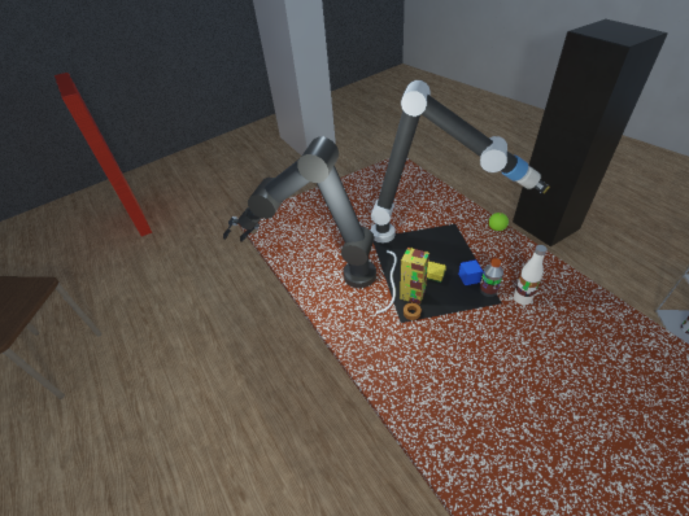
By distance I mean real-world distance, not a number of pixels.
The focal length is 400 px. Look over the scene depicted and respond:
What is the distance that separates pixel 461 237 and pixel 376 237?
13.25 inches

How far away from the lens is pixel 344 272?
1.449 meters

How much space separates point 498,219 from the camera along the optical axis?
155.8cm

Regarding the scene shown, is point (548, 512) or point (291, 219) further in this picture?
point (291, 219)

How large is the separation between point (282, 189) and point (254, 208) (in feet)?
0.393

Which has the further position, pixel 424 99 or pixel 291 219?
pixel 291 219

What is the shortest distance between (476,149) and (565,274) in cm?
59.6

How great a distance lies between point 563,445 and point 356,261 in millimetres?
787

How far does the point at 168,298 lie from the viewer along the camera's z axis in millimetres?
2528

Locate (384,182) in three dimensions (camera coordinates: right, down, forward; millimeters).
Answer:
(145, -269, 1433)

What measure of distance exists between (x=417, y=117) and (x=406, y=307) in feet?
1.982

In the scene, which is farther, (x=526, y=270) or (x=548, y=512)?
(x=526, y=270)

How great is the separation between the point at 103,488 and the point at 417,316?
157.0 cm

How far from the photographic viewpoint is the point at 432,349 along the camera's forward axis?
1.233 metres

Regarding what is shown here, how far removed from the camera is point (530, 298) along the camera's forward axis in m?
1.309

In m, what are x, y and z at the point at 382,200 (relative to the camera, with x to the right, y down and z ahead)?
(0.140, -0.212, 1.482)

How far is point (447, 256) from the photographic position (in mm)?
1522

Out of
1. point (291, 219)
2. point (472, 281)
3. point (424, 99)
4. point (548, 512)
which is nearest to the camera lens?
point (548, 512)

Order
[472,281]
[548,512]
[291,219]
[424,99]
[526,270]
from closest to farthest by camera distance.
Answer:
1. [548,512]
2. [424,99]
3. [526,270]
4. [472,281]
5. [291,219]

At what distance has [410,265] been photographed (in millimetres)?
1255

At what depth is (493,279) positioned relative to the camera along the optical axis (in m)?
1.304

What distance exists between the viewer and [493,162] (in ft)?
3.835

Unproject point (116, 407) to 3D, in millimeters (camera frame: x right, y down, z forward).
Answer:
(-1127, 742, 2024)
